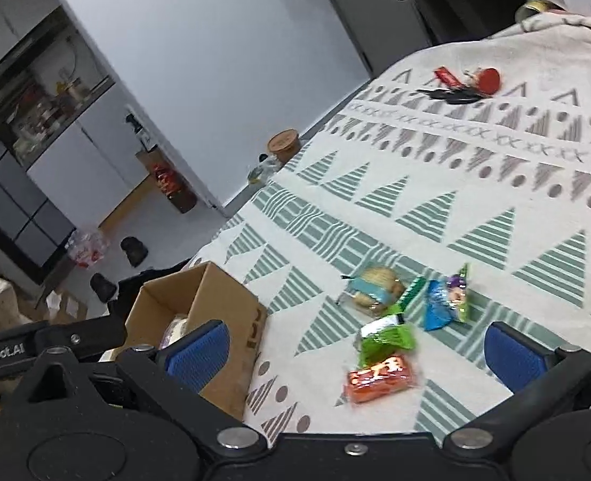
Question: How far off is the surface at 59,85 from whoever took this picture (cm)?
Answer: 248.3

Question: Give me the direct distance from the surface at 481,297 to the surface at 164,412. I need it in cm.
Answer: 30.6

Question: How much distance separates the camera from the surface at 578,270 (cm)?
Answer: 26.4

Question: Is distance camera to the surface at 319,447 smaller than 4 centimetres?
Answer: No.

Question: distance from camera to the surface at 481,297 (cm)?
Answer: 31.1

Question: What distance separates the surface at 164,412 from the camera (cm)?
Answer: 6.7

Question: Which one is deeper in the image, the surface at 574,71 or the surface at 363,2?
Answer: surface at 363,2

